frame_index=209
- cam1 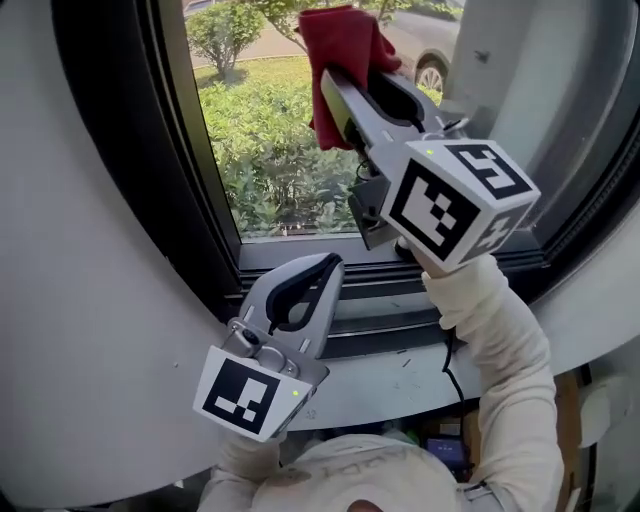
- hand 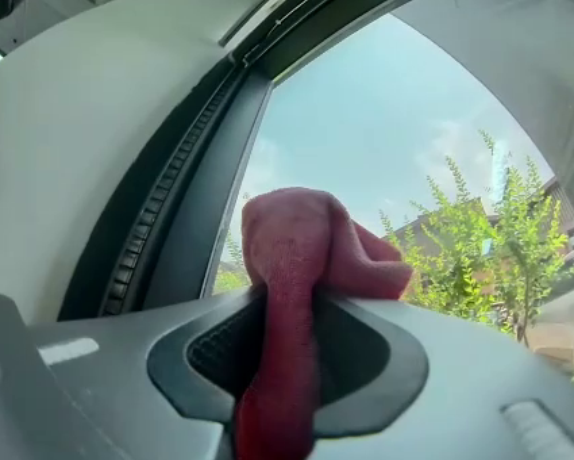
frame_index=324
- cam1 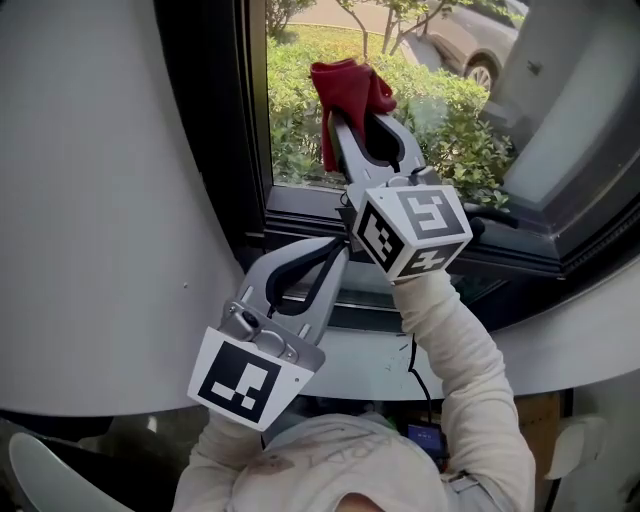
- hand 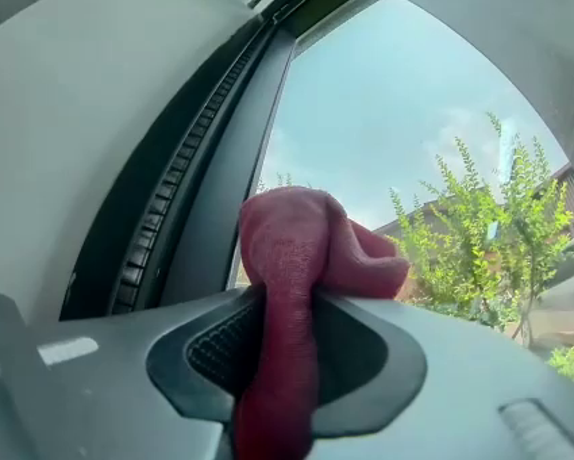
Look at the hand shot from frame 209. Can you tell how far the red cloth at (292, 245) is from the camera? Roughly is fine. Estimated at 104mm.
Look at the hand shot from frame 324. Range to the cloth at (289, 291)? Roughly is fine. 101mm.
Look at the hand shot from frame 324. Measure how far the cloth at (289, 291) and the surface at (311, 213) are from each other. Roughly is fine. They're about 42mm apart.
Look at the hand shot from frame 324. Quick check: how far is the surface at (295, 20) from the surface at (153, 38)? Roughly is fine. Looks like 340mm.
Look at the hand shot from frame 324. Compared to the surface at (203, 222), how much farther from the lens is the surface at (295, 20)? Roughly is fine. About 137mm.
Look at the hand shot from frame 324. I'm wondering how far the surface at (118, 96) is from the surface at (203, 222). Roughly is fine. Best guess: 173mm.
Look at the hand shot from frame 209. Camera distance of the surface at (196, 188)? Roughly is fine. It's 230mm away.
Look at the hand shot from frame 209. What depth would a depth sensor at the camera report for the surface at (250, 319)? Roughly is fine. I'd estimate 90mm.
